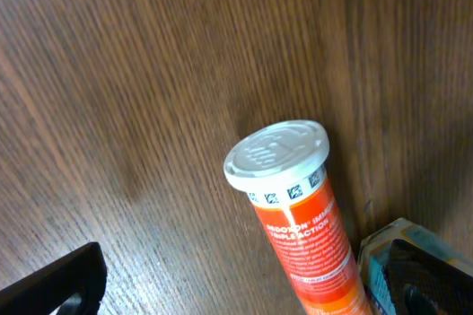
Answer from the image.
The gap between the jaw tips and the container seen at (275, 170) is about 3.2 centimeters.
